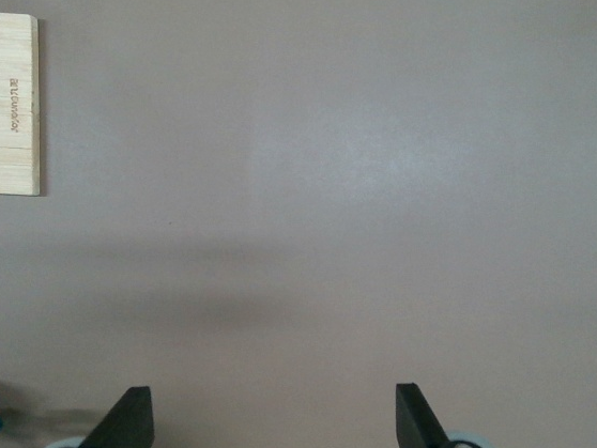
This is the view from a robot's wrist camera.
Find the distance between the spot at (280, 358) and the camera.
Around 60.3 centimeters.
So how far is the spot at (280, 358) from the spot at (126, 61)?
Just about 47.2 centimeters.
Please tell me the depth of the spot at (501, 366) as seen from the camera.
60.1 centimeters, roughly.
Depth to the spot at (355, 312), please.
59.8 centimeters or so.
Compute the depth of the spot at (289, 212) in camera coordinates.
I'd say 58.9 centimeters.
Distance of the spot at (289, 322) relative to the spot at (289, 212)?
roughly 16.0 centimeters
